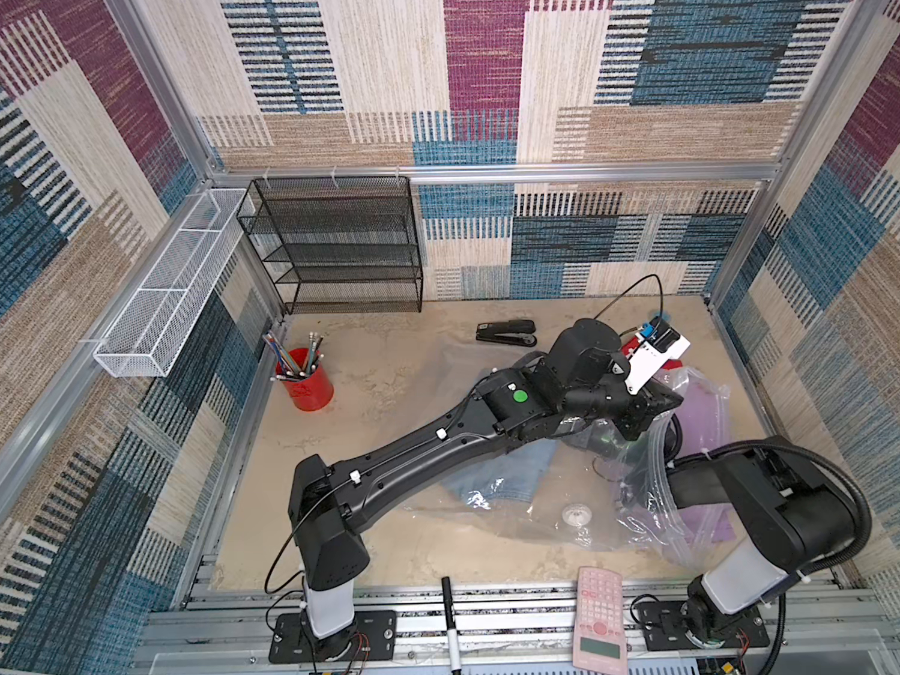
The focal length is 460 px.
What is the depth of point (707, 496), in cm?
59.7
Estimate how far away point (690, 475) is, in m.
0.619
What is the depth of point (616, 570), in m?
0.810
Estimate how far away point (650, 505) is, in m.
0.652
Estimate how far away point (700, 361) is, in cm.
111.4
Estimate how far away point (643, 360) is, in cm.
54.6
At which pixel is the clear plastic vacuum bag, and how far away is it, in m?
(592, 481), 0.797 m
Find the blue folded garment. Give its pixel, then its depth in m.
(514, 475), 0.810 m
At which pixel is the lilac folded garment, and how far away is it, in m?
(706, 420), 0.773 m
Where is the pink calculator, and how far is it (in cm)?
(598, 600), 76.7 cm
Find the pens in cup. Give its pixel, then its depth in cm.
(291, 373), 89.2 cm
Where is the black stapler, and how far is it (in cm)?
(492, 332), 112.7 cm
